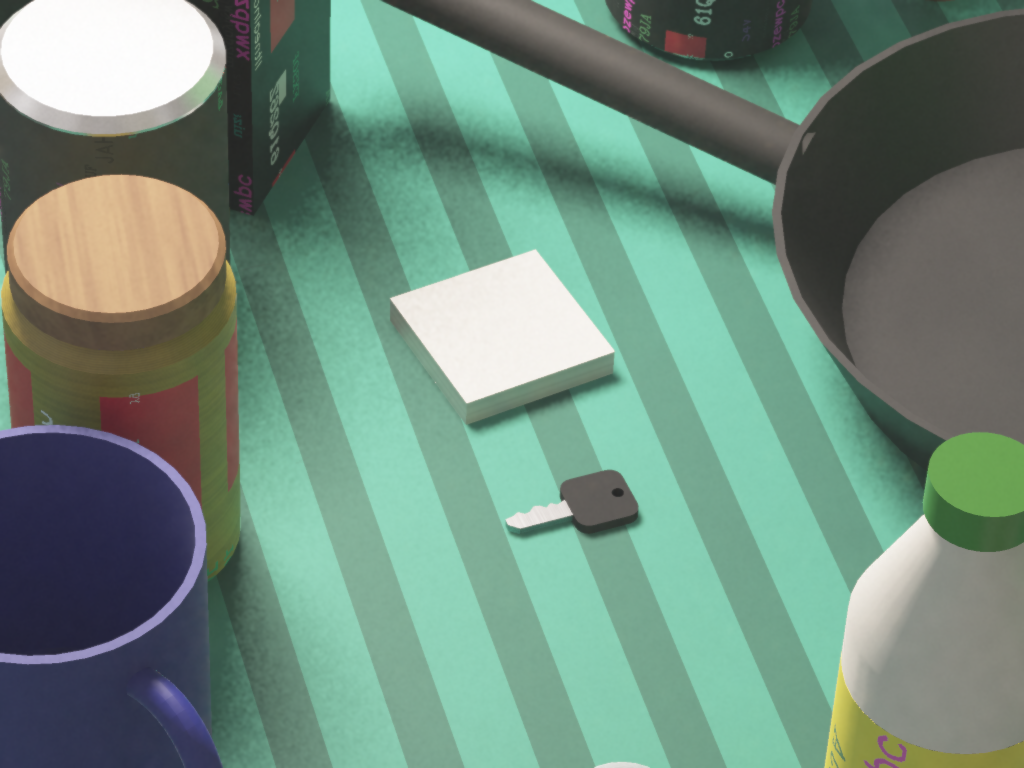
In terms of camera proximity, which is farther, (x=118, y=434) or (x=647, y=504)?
(x=647, y=504)

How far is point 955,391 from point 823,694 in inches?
5.45

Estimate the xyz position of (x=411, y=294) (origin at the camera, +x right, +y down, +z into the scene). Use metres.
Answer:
(-0.033, -0.030, 1.264)

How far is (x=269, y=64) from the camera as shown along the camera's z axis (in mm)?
1273

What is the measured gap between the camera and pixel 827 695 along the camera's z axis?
1.159 meters

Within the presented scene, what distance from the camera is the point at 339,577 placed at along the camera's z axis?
118.6 centimetres

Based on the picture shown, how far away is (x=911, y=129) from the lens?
131.7 centimetres

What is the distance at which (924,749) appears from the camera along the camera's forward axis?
1.001 metres

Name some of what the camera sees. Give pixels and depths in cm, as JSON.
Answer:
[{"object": "key", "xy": [583, 505], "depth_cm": 120.7}, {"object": "jar", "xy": [131, 331], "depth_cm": 108.9}]

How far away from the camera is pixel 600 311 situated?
4.187ft

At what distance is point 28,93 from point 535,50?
0.193 metres

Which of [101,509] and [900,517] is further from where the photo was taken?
[900,517]

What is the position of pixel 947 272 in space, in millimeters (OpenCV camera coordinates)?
(147, -38, 1290)

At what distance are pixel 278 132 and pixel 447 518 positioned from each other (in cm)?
17.2

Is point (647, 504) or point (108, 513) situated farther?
point (647, 504)

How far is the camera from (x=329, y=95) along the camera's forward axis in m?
1.346

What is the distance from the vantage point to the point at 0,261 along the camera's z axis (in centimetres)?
128.3

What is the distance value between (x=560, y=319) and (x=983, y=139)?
17.8 centimetres
